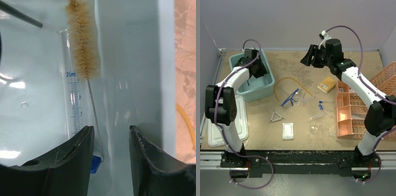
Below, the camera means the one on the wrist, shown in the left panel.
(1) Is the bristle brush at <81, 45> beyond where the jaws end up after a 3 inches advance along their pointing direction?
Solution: Yes.
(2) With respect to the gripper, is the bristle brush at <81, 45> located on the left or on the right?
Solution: Left.
